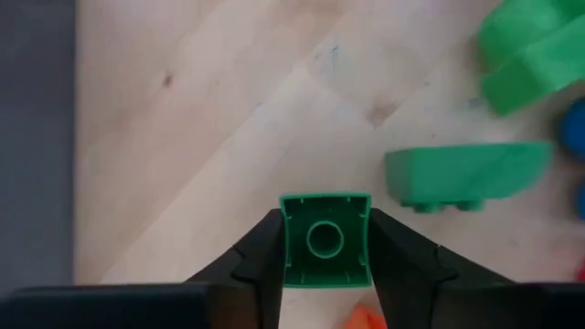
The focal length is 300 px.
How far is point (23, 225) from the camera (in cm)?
11.1
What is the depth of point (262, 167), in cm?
13.0
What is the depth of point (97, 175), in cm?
13.2
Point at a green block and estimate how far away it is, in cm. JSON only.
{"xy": [325, 217], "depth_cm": 9.7}
